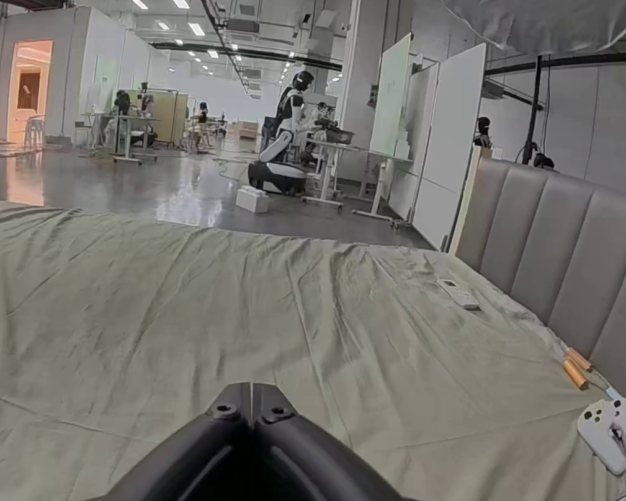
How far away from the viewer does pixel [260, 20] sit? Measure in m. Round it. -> Approximately 6.82 metres
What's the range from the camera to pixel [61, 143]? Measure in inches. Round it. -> Approximately 216 inches
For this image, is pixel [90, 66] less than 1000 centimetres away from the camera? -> Yep
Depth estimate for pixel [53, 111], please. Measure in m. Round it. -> Approximately 5.28 metres
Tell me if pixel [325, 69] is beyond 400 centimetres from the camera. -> Yep
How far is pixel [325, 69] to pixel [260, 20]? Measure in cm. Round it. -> Approximately 201 centimetres
